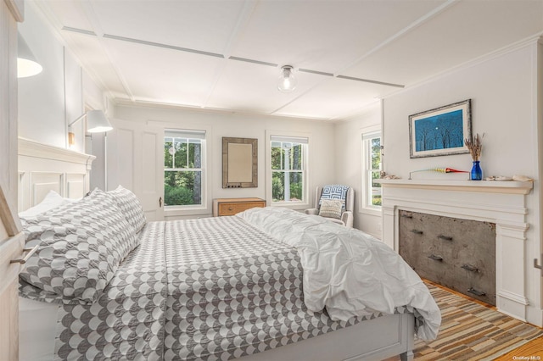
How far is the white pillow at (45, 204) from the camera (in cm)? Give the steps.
Opposite edges: (19, 217), (66, 197)
True size: about 31.9 cm
Size in the image = sqrt((66 - 19)^2 + (217 - 197)^2) = 51 px
Focal length: about 260 px
Distance from the camera = focal length * true size / size in the image = 260 * 31.9 / 51 = 162.6 cm
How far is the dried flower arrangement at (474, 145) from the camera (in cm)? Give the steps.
Opposite edges: (477, 133), (473, 161)
True size: about 27.9 cm
Size in the image = sqrt((477 - 473)^2 + (161 - 133)^2) = 28 px
Distance from the camera = focal length * true size / size in the image = 260 * 27.9 / 28 = 259.1 cm
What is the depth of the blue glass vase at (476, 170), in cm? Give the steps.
Opposite edges: (476, 160), (476, 180)
True size: about 20.0 cm
Size in the image = 180 - 160 = 20 px
Distance from the camera = focal length * true size / size in the image = 260 * 20.0 / 20 = 260.0 cm
